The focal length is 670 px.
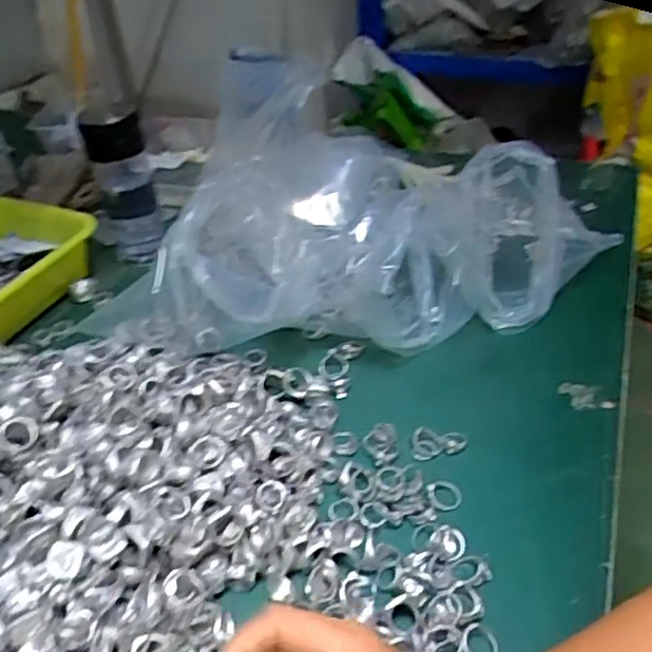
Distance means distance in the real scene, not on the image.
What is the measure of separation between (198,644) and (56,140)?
998mm

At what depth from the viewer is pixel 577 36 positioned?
153.3cm

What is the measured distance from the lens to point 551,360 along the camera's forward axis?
62.4 cm

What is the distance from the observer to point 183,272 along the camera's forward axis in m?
0.608

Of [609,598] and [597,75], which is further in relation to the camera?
[597,75]

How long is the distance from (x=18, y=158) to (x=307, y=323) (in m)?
0.666

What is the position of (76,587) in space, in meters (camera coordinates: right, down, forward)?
(-0.153, 0.161, 0.410)

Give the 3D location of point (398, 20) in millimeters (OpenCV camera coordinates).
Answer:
(186, -786, 1718)

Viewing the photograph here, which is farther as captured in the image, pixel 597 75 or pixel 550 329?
pixel 597 75

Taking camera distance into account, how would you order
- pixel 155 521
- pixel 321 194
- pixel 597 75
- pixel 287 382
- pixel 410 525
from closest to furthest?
pixel 155 521 < pixel 410 525 < pixel 287 382 < pixel 321 194 < pixel 597 75

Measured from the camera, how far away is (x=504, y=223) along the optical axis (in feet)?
2.624

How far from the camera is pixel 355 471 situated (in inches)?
20.57

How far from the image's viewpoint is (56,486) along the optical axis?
0.461 m

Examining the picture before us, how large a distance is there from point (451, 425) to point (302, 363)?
16.5 cm

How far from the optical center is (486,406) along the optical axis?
23.15 inches

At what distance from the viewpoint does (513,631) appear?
42.8cm

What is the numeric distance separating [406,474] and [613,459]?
16.4 cm

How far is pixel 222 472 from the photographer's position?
0.500 metres

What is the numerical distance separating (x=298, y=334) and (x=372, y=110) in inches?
46.96

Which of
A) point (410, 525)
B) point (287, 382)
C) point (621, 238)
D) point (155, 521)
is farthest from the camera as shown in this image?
point (621, 238)

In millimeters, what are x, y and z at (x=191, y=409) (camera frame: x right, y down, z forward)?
(-111, 69, 549)

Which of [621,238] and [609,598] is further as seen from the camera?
[621,238]

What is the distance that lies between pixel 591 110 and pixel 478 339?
1.165 meters
